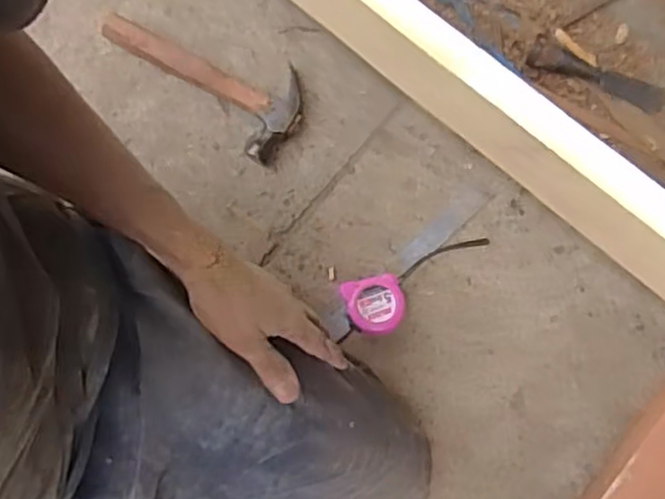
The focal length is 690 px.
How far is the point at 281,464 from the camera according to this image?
583 mm

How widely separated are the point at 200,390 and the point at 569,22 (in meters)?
0.679

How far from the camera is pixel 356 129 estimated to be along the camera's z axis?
857 mm

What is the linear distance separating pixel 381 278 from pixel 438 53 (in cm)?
26.2

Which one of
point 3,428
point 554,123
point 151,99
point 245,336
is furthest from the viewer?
point 151,99

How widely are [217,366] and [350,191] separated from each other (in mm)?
348

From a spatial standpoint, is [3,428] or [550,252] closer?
[3,428]

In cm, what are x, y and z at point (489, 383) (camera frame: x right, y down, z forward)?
(17.9, 15.2, 77.6)

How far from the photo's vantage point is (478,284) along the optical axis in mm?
801

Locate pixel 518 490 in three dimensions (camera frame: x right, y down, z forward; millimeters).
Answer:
(203, 261, 746)

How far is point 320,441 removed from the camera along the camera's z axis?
1.940 ft

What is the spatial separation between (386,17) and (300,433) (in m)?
0.392

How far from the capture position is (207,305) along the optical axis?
0.545 m

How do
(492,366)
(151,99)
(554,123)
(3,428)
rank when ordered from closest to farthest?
(3,428)
(554,123)
(492,366)
(151,99)

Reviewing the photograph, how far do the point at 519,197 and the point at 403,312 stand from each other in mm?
207

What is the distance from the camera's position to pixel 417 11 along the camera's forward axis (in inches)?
25.78

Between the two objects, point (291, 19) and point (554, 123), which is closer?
point (554, 123)

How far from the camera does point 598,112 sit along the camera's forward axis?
2.837 ft

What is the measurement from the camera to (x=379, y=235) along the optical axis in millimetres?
823

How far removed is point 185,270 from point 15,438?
19.5cm

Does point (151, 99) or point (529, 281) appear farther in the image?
point (151, 99)

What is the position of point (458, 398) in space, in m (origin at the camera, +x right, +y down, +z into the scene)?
(0.144, 0.168, 0.776)

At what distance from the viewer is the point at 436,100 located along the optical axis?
735mm
